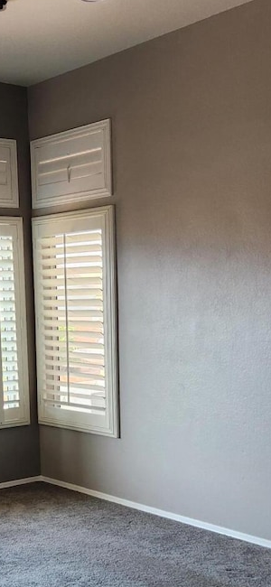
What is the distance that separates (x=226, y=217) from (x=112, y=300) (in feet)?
3.42

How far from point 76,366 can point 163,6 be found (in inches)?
90.6

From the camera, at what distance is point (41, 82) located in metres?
5.87

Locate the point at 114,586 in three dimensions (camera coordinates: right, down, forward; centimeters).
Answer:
(-10, 139, 376)

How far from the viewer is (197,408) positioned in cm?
474

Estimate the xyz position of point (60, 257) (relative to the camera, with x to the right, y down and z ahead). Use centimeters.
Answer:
(-52, -24, 567)

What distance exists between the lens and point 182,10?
453 centimetres

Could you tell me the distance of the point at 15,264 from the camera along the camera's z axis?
5.84 metres

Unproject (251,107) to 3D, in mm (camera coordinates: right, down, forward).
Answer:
(594, -943, 4443)

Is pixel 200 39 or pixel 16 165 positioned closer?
pixel 200 39

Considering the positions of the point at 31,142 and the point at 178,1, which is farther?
the point at 31,142

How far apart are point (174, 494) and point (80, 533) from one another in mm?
642

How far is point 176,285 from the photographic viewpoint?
4.87 m

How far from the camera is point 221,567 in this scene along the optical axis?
3994mm

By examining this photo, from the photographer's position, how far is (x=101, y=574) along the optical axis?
392 centimetres

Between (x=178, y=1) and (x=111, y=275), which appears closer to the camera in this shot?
(x=178, y=1)

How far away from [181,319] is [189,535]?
49.5 inches

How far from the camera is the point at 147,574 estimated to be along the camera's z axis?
3915mm

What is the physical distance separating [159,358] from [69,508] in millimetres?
1158

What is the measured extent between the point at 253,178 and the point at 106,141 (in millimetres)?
1259

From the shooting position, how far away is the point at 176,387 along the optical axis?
4.87m
